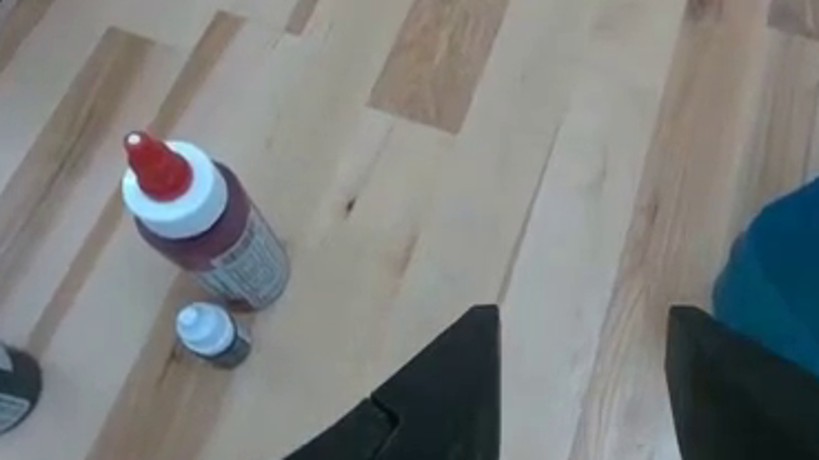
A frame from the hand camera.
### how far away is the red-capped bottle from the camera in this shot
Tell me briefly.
Estimated at 21.9 cm.

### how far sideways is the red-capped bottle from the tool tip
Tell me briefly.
Close to 10.7 cm left.

